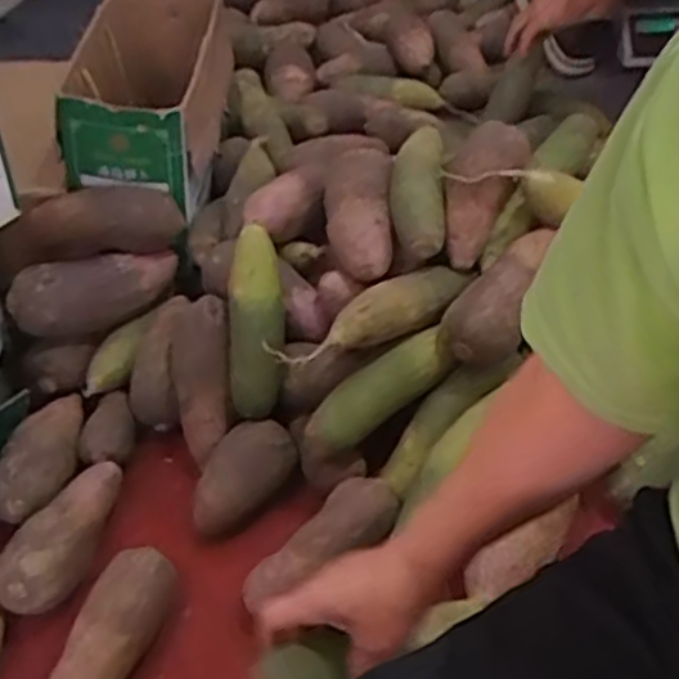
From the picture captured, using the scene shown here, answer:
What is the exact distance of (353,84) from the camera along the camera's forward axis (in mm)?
1415

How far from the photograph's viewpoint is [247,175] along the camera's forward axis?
1.05 meters

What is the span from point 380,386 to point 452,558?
1.047 ft

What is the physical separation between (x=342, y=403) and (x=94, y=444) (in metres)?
0.28

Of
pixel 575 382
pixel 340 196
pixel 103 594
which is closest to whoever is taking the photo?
pixel 575 382

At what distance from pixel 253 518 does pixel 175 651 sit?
0.14 meters

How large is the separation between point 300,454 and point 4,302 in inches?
14.73

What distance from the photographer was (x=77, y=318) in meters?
0.94

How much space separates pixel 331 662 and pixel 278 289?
41.2cm

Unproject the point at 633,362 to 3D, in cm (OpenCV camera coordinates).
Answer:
(11.8, 0.9, 33.6)

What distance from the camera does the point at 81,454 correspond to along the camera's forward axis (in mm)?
891

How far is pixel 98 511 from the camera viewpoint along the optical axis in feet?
2.63

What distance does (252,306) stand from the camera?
832mm

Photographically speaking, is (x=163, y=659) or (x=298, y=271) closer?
(x=163, y=659)

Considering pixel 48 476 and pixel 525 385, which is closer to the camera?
pixel 525 385

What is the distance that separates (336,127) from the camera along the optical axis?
1.32 meters

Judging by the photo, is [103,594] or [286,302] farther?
[286,302]

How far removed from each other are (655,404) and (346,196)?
58.4 centimetres

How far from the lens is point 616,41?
58.94 inches

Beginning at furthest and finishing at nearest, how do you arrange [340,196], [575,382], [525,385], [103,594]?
[340,196] > [103,594] > [525,385] > [575,382]

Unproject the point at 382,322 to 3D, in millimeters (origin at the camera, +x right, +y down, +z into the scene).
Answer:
(41, -16, 800)

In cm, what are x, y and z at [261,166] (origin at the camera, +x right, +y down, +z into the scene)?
(-9.9, -22.0, 108.1)

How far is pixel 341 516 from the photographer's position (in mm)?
763
